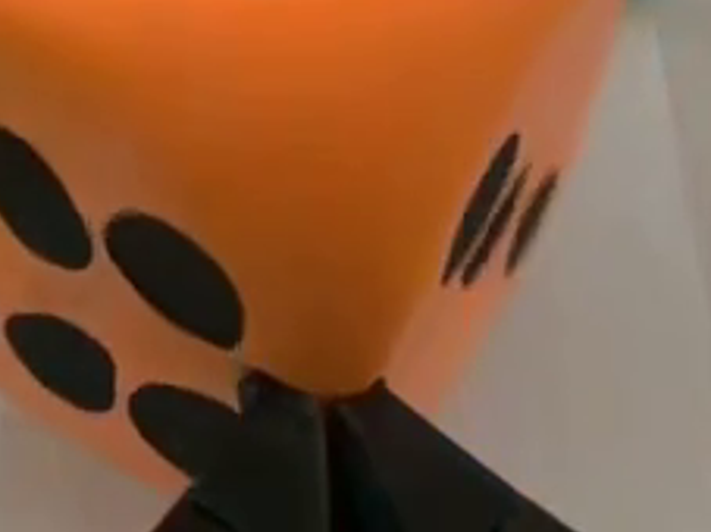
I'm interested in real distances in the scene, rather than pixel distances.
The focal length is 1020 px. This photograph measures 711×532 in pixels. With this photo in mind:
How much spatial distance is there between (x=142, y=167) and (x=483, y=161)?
3.4 cm

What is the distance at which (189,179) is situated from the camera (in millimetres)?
92

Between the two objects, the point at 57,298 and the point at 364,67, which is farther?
the point at 57,298

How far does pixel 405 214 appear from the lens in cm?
9.6

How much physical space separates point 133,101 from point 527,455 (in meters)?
0.124

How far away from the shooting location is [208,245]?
0.315 ft

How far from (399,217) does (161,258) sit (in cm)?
2.4

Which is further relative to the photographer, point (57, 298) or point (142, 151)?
point (57, 298)

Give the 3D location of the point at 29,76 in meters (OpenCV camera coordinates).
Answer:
(-0.031, -0.018, 0.094)

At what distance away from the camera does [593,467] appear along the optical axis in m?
0.193

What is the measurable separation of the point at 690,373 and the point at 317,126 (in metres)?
0.137

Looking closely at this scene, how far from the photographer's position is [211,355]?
4.20 inches

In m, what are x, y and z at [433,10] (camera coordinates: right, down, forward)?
(0.007, -0.023, 0.095)

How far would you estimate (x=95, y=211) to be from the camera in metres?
0.101

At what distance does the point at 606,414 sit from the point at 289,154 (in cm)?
12.6

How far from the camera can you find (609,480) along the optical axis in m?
0.193

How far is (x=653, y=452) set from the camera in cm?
19.7

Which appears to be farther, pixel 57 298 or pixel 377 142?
pixel 57 298

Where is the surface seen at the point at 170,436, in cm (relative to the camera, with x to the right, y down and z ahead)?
(-2.2, 2.0, 12.1)

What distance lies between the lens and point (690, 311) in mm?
213

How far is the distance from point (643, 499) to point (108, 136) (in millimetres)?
135
